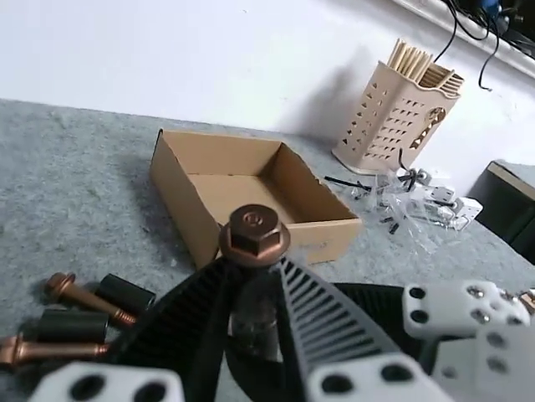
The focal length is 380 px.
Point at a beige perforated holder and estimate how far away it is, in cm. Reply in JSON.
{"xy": [401, 109], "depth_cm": 54.9}
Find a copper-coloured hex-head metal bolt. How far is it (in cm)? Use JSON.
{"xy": [253, 236], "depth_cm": 10.3}
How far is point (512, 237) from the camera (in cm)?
107.1
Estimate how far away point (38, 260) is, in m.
0.247
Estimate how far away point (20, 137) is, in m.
0.339
